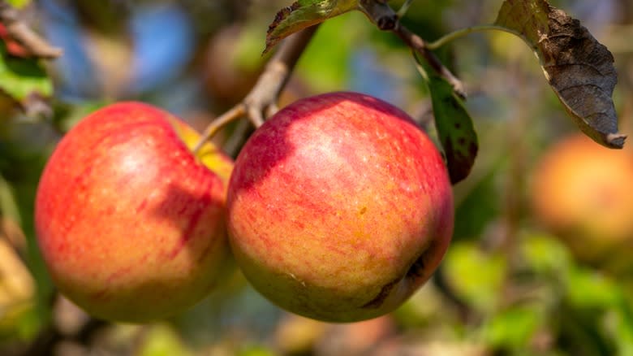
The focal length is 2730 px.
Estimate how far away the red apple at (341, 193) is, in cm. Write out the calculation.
Edges: (341, 92), (341, 323)
Physical span ≈ 7.2 cm
Apparent span = 323 − 92 = 231 px
Depth = focal length × physical span ÷ apparent span = 2730 × 7.2 ÷ 231 = 85.1 cm
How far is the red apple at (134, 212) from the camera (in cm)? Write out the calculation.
Edges: (133, 101), (133, 322)
Physical span ≈ 7.2 cm
Apparent span = 322 − 101 = 221 px
Depth = focal length × physical span ÷ apparent span = 2730 × 7.2 ÷ 221 = 88.9 cm
